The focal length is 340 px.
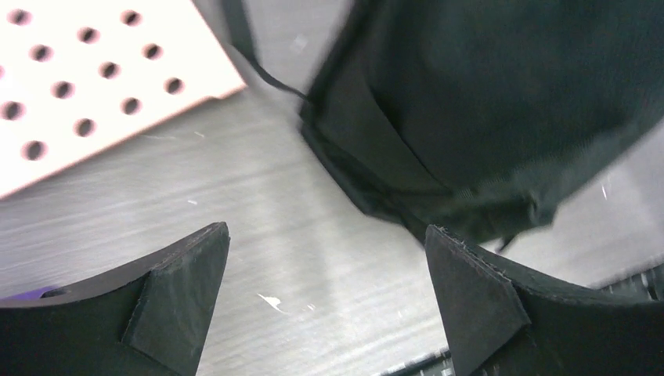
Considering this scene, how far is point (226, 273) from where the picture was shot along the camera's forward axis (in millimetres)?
330

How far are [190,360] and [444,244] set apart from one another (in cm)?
9.5

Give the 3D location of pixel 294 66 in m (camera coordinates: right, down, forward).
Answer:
(-0.044, -0.142, 0.393)

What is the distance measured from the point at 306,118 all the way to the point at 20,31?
27.8 centimetres

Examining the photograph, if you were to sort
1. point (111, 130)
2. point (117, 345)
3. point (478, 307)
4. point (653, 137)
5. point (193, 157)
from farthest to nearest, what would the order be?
point (653, 137)
point (193, 157)
point (111, 130)
point (478, 307)
point (117, 345)

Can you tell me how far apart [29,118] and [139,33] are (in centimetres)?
12.6

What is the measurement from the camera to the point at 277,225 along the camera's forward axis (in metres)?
0.349

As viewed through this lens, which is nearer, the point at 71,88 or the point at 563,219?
the point at 71,88

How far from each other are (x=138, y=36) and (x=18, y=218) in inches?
8.11

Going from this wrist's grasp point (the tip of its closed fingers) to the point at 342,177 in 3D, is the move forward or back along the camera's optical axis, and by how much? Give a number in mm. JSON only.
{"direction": "forward", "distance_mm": 209}

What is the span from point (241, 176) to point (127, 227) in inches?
4.68

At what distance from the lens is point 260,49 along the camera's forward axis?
391 millimetres

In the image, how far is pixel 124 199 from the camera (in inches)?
13.00

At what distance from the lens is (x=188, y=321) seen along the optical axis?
0.352 feet

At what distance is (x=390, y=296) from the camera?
35.0 cm

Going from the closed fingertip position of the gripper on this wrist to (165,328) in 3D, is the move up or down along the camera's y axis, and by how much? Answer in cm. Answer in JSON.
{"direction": "down", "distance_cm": 2.0}

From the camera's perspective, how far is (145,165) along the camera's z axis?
0.341 m

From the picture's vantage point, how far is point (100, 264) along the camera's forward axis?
1.031 ft

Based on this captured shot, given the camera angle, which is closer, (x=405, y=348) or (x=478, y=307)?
(x=478, y=307)

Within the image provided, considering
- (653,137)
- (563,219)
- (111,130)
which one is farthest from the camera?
(653,137)

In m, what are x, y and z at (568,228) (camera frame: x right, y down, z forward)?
(0.283, 0.047, 0.400)

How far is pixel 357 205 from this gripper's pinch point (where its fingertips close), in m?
0.213

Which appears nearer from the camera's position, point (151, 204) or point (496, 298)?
point (496, 298)

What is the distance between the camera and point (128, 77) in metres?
0.320

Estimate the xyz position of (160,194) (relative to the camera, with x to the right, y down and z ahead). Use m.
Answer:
(-0.171, 0.006, 0.337)

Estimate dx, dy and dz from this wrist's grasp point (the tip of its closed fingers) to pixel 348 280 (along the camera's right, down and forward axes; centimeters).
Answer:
(2.0, 7.5, 19.8)

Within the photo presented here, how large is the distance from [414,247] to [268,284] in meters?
0.159
